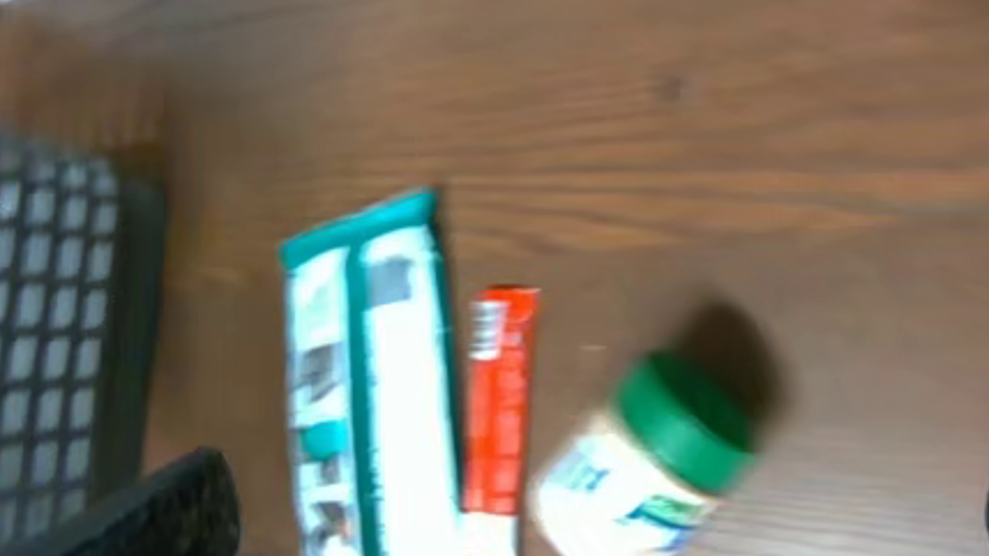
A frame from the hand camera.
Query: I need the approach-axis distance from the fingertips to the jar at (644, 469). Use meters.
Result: 0.170 m.
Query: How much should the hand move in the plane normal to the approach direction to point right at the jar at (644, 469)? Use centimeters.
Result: 1.7 cm to the right, 14.5 cm down.
